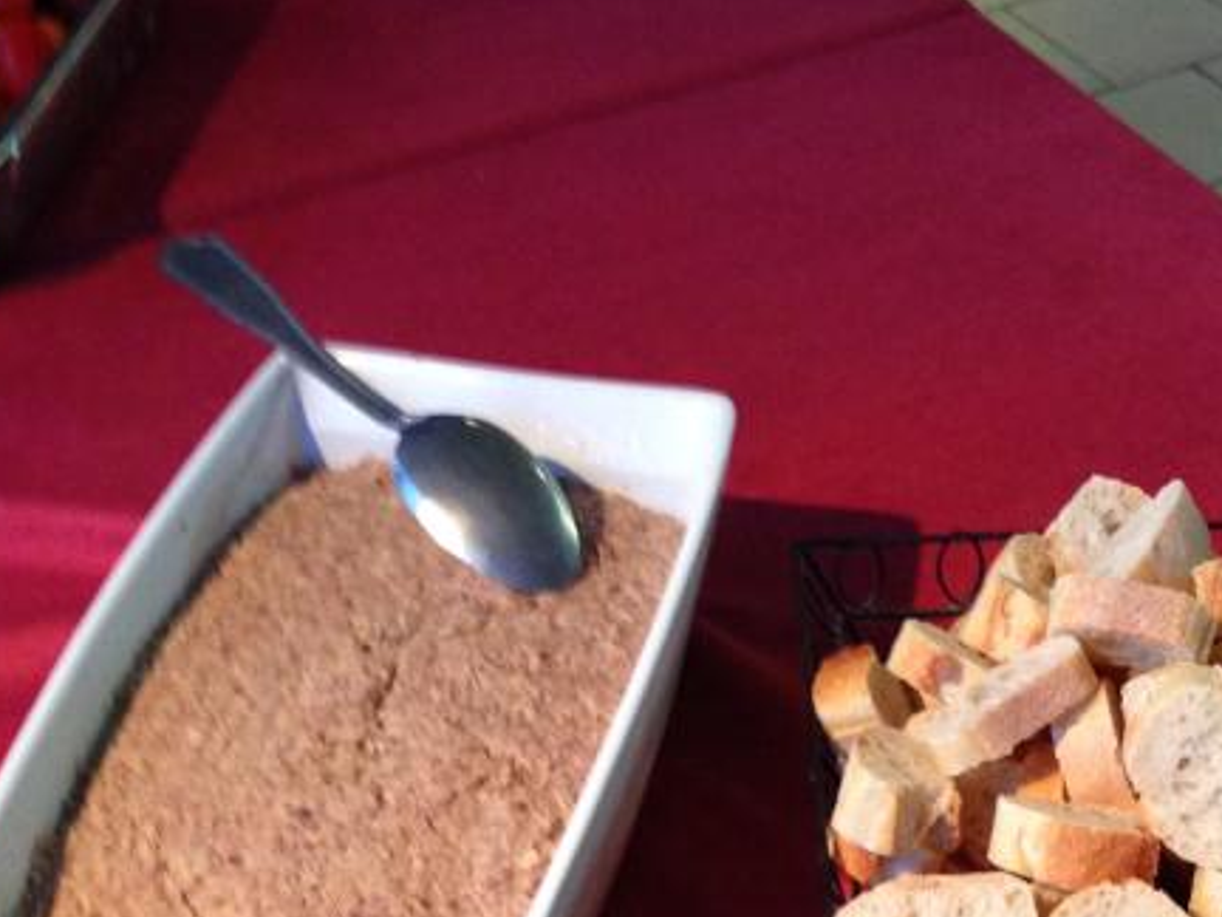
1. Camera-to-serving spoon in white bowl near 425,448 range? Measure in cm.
Approximately 100.8 cm.
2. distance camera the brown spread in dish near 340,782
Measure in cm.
The depth is 92.5 cm.
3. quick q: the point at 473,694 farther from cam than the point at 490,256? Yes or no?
No
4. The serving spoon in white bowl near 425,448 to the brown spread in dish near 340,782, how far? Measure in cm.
I'd say 13.7 cm.
